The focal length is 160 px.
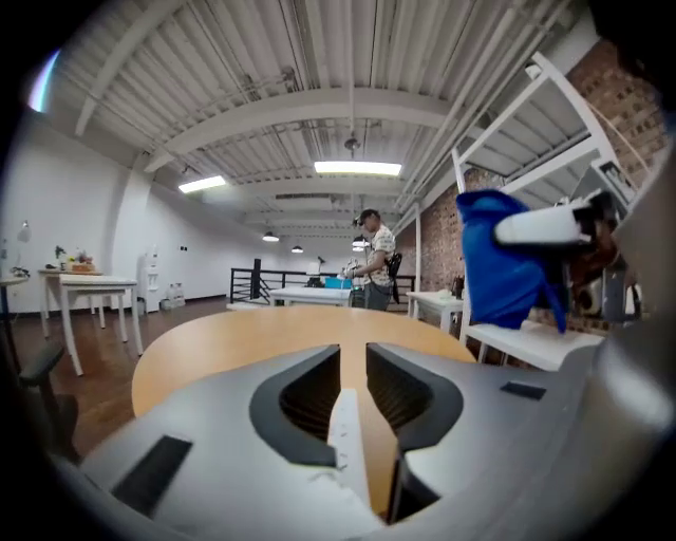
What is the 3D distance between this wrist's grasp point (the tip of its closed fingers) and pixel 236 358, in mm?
396

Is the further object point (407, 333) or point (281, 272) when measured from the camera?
point (281, 272)

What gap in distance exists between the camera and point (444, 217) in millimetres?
2323

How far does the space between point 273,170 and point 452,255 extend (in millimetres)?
3429

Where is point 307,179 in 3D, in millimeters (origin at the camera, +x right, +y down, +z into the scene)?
(-770, -1728, 2816)

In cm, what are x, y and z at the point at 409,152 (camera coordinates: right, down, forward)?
(94.6, -177.2, 204.7)

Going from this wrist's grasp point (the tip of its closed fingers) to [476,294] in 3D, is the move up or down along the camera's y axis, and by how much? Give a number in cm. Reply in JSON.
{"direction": "up", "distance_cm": 3.1}

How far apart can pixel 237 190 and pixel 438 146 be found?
3831mm

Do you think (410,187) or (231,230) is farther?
(231,230)

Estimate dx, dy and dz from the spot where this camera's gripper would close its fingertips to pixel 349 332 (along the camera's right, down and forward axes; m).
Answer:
(-0.002, 0.192, 0.469)

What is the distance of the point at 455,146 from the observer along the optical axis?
1.495 meters

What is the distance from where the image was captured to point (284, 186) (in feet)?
9.358

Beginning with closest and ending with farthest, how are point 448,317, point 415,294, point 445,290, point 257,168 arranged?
point 448,317, point 445,290, point 415,294, point 257,168

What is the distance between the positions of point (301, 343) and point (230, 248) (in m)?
4.536

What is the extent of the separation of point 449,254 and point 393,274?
1.364 metres

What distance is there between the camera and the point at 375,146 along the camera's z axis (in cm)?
200.6

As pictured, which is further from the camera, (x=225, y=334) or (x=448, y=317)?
(x=448, y=317)

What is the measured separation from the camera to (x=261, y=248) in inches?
180.67

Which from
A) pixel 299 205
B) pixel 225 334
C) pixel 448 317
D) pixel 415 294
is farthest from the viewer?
pixel 299 205

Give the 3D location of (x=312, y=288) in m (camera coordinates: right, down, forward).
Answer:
(-0.424, 0.254, 1.874)

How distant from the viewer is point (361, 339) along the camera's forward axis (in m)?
0.511

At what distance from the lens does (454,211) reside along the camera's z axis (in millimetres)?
2035

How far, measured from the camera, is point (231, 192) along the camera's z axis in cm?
285.4

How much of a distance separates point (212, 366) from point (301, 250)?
4388mm

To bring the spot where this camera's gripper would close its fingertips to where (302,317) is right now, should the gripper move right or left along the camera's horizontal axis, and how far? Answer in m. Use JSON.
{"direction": "left", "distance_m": 0.224}

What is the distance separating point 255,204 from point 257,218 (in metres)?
0.528

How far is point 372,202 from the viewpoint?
11.535ft
